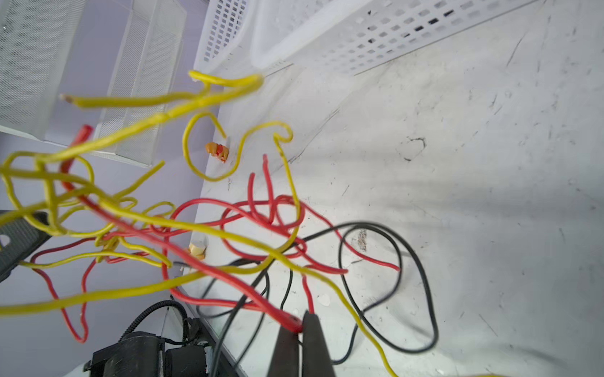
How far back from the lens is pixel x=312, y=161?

29.8 centimeters

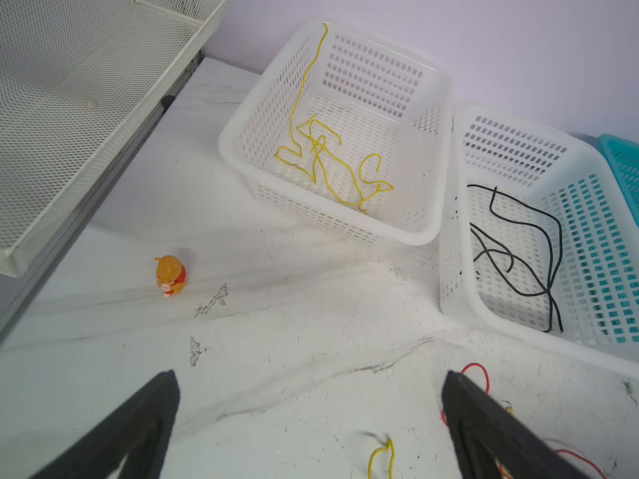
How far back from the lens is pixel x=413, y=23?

43.5 centimeters

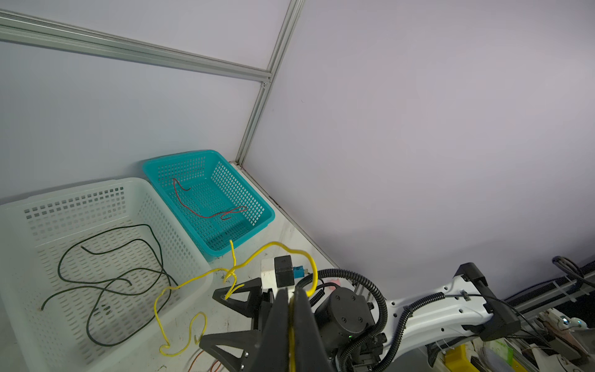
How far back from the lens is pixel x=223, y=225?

69.6 centimeters

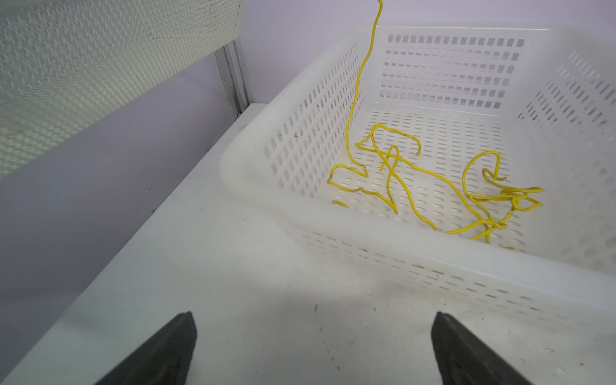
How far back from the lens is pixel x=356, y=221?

10.8 centimeters

